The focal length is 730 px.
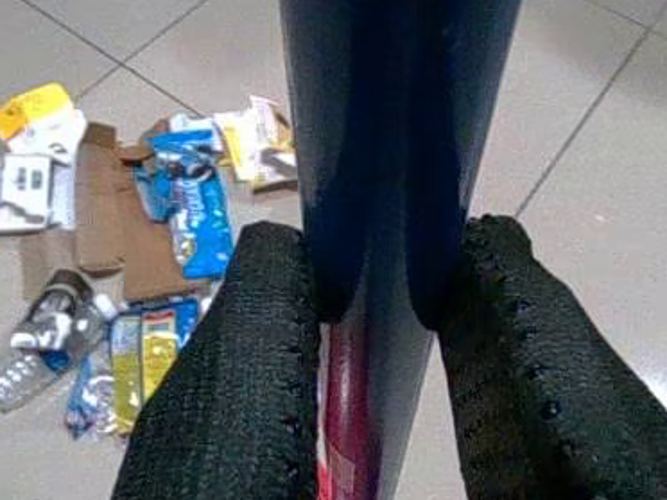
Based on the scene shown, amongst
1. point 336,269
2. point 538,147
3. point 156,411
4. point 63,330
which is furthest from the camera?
point 538,147

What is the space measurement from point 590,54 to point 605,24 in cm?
6.5

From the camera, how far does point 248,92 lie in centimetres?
97.3

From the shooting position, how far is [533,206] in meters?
0.852

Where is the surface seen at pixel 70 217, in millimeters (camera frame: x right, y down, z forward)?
(-299, -37, 815)

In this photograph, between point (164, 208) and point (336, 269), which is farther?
point (164, 208)

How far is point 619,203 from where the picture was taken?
85.9 cm

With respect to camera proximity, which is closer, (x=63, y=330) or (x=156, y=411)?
(x=156, y=411)

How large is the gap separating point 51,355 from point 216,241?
0.660ft

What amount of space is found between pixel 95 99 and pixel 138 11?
6.84 inches

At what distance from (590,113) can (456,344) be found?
0.899m

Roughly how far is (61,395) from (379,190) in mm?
749

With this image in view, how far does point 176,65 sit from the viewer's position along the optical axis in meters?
0.985

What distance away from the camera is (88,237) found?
31.15 inches

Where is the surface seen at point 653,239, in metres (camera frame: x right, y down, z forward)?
(0.370, -0.013, 0.840)

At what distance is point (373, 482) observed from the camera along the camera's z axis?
0.523 ft

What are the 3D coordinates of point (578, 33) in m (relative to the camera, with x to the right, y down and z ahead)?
(0.337, -0.299, 0.976)

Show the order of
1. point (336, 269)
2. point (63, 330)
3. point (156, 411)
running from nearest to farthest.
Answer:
point (156, 411), point (336, 269), point (63, 330)

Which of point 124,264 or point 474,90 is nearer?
point 474,90

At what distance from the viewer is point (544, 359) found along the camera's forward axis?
0.227 feet

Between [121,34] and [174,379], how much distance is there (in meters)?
1.031

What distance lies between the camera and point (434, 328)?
10.5cm

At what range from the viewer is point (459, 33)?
6.1cm
